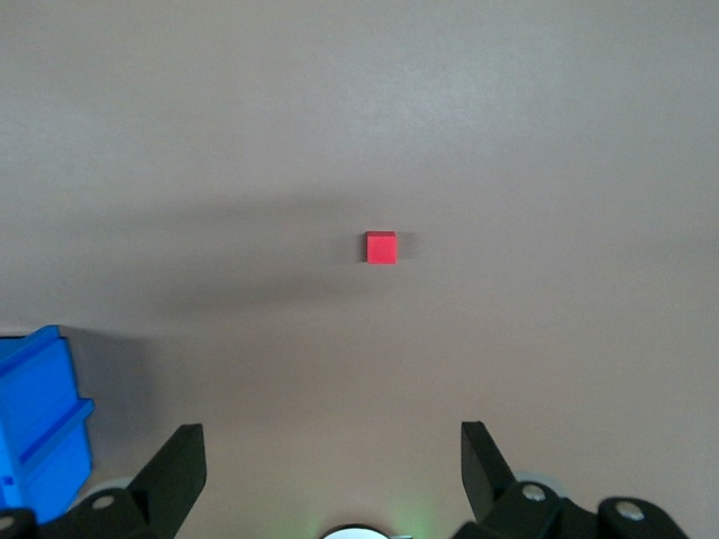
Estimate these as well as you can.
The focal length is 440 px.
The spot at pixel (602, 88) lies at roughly 20 inches from the camera.
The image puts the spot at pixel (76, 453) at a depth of 24 inches.
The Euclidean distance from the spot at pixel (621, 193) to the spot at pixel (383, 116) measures 13 inches.
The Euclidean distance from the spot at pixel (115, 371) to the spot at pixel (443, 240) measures 20 inches.
